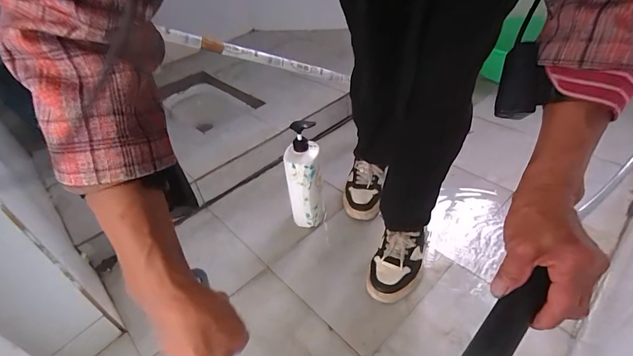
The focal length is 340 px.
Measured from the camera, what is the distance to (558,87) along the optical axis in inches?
12.17

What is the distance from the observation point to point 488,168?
0.962 m

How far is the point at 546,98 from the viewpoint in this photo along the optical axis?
0.328 m

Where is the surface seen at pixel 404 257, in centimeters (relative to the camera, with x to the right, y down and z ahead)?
(18.4, 16.7, 72.1)

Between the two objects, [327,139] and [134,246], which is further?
[327,139]

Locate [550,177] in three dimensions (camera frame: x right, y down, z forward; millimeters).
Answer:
(206, 0, 303)

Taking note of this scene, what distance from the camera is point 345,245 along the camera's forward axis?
83.4cm

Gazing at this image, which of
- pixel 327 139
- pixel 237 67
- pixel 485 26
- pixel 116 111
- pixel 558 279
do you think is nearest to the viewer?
pixel 116 111

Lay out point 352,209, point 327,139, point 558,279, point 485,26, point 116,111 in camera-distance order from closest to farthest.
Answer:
point 116,111
point 558,279
point 485,26
point 352,209
point 327,139

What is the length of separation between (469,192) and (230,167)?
2.193 feet

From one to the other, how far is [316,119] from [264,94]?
8.49 inches

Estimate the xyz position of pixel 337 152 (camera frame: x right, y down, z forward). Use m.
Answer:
(0.071, -0.087, 1.177)

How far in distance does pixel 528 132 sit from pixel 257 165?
789 mm

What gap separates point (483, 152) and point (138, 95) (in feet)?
3.101

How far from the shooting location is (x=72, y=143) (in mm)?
236

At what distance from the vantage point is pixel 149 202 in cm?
26.7

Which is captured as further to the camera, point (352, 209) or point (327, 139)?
point (327, 139)

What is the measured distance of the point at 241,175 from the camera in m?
1.016

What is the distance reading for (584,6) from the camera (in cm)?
29.8

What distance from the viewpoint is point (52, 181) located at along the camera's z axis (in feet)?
3.143

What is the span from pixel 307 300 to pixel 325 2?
1005mm

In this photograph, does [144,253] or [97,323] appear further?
[97,323]

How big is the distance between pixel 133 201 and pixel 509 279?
1.087ft
